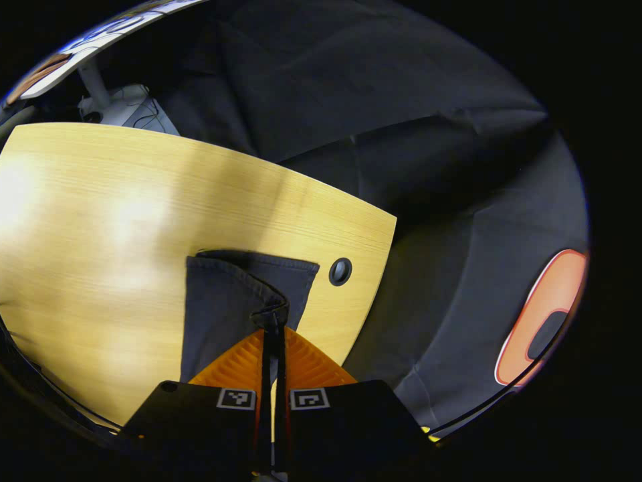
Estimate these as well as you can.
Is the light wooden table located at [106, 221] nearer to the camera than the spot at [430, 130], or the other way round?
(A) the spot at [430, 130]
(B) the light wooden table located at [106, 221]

B

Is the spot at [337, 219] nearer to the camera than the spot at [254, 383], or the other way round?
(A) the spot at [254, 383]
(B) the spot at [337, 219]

A

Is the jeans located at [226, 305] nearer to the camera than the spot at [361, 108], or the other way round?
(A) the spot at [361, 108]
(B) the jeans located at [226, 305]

B

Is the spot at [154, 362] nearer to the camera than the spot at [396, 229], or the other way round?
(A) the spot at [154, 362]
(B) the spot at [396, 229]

A

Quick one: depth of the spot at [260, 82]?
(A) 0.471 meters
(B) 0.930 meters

A

